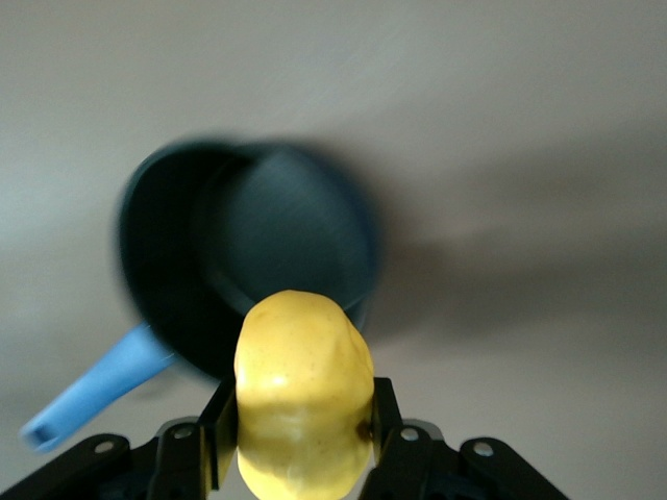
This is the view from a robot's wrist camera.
Please report the distance between the lens and the surface at x=56, y=434. In cm, please. Leave out the unit.
Answer: 35.9
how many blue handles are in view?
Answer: one
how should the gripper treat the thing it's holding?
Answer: hold it firmly but gently, it looks smooth and could slip
Please tell me the depth of the potato located at x=302, y=391 as seen from the camera. In cm, please. Leave out the unit.
Answer: 12.3
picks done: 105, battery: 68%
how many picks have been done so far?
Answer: 105 picks
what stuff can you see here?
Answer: a dark pan with a blue handle, a yellow potato and gripper jaws
